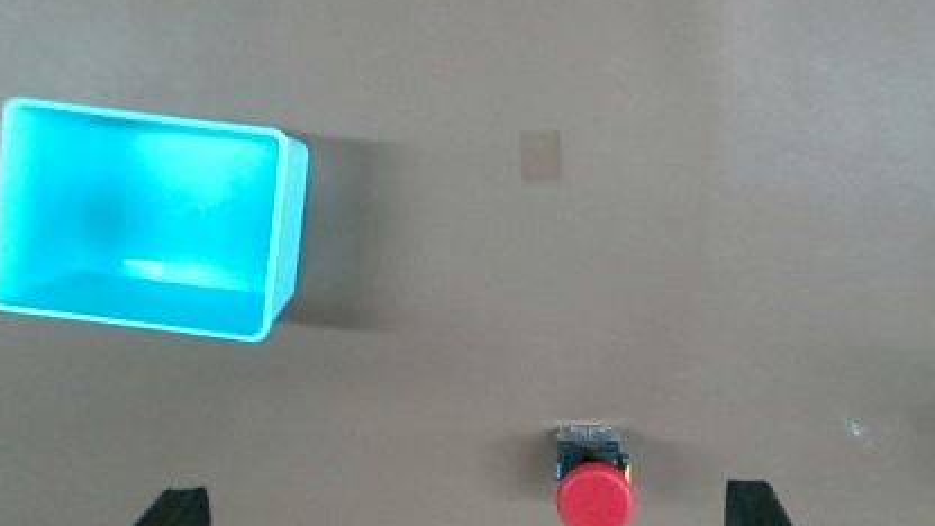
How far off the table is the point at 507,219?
The point at 507,219 is 0.000 m above the table.
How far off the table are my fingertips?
The fingertips are 0.341 m off the table.
